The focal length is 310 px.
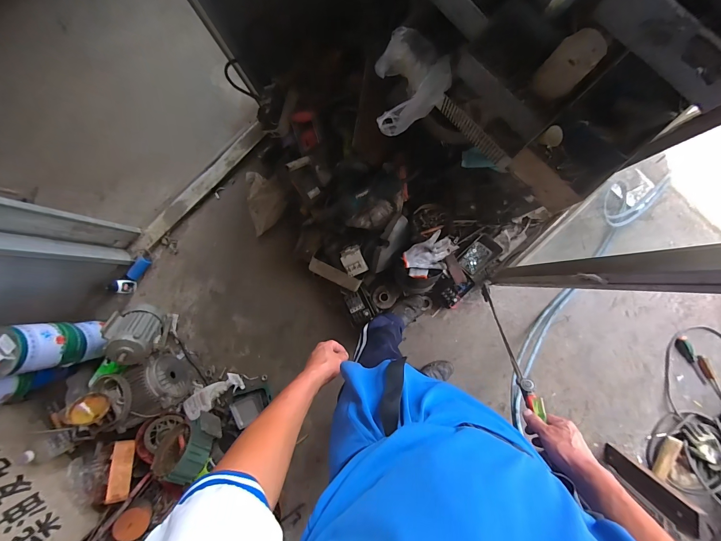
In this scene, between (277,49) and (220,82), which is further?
(220,82)

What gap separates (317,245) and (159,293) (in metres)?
0.773

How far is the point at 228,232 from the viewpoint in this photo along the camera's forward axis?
4.579ft

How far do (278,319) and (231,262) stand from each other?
0.339 metres

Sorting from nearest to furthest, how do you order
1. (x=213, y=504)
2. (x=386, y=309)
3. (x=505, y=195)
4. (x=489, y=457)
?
(x=213, y=504) < (x=489, y=457) < (x=505, y=195) < (x=386, y=309)

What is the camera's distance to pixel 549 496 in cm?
30.3

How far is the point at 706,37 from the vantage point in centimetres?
38.4

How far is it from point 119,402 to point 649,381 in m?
2.028

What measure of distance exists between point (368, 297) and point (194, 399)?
88.6cm

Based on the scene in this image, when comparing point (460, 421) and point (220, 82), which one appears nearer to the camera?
point (460, 421)

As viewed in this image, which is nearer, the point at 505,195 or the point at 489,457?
the point at 489,457

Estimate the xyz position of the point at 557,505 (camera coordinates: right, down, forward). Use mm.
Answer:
(189, 225, 293)

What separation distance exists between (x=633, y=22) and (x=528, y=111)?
0.624 feet

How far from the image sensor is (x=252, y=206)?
1.369 meters

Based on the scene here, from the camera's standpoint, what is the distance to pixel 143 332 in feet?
3.827

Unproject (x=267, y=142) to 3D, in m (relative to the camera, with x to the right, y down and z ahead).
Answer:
(-0.402, -0.551, 1.320)

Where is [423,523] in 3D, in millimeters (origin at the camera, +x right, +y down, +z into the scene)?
(48, 193, 233)

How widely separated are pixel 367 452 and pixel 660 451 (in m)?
1.493

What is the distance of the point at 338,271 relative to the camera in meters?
1.199

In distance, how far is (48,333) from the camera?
3.622 ft

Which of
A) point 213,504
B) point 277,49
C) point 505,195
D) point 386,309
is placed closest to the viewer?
point 213,504

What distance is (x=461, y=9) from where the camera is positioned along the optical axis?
24.55 inches

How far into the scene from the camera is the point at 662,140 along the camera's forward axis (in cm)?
49.4
